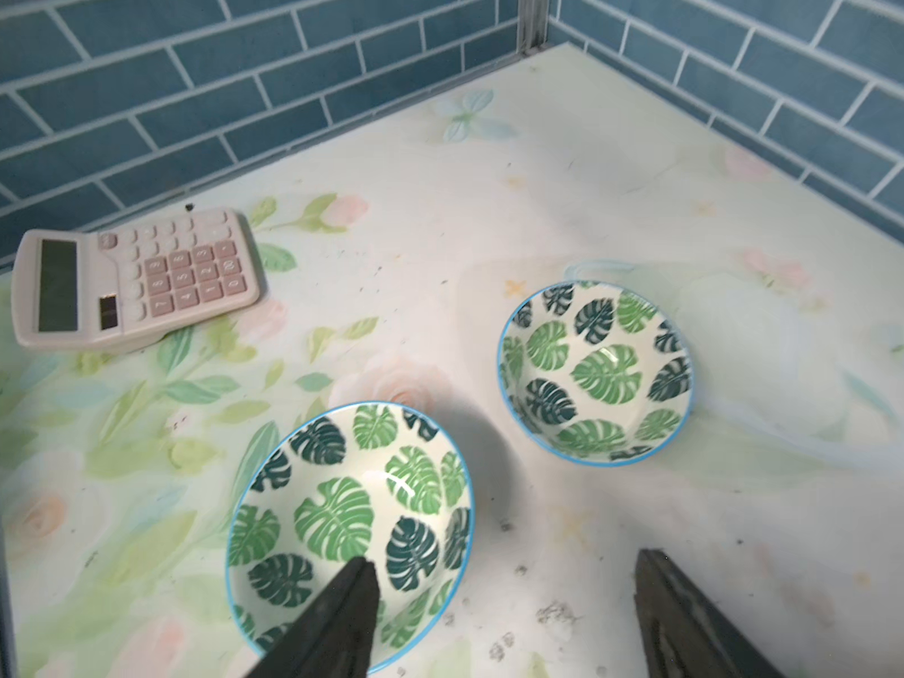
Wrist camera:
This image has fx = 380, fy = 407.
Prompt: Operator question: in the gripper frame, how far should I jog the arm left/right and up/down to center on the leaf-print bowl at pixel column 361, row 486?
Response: It's 87 millimetres to the left and 100 millimetres down.

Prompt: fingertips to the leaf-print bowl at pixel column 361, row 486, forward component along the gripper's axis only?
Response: That'd be 122 millimetres.

